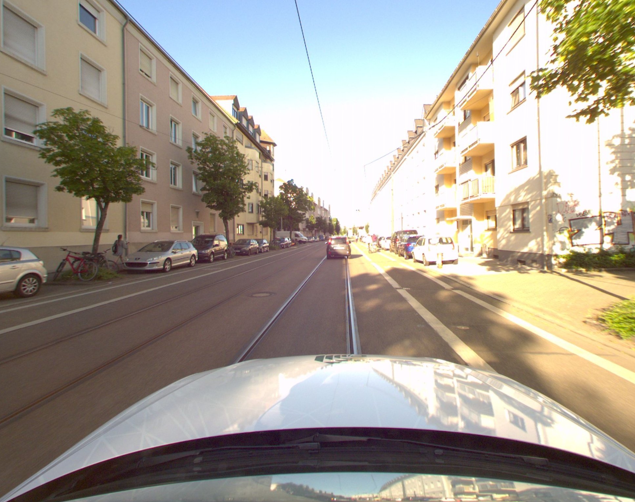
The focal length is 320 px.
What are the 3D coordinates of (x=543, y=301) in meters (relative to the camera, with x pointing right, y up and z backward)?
(4.99, -1.10, -6.77)

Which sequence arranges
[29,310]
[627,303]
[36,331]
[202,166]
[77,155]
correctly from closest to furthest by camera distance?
[627,303] → [36,331] → [29,310] → [77,155] → [202,166]

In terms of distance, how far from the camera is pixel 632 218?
10927 millimetres

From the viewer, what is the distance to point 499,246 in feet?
50.5

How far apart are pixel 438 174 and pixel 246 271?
1818cm

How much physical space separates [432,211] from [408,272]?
16512 mm

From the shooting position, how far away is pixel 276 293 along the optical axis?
8.63m

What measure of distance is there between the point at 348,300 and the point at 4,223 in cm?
1296

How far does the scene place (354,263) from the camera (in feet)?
55.0

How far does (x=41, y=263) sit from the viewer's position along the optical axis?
382 inches

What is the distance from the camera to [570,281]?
8564 mm

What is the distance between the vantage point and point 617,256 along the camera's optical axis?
426 inches

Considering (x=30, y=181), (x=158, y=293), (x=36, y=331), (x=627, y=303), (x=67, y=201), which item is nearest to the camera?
(x=627, y=303)

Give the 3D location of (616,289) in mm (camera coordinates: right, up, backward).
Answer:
(7166, -902, -7225)

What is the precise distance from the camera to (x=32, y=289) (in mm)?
9344

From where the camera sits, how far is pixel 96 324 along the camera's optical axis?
6116 millimetres

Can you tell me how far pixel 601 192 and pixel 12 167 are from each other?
2173 cm

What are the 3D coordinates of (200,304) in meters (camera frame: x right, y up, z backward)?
(-2.70, -1.19, -7.61)

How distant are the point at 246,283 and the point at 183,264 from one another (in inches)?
309

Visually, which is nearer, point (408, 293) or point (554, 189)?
point (408, 293)

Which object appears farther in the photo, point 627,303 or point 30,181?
point 30,181

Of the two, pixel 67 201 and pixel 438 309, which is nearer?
pixel 438 309

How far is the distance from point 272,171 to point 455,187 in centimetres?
3277
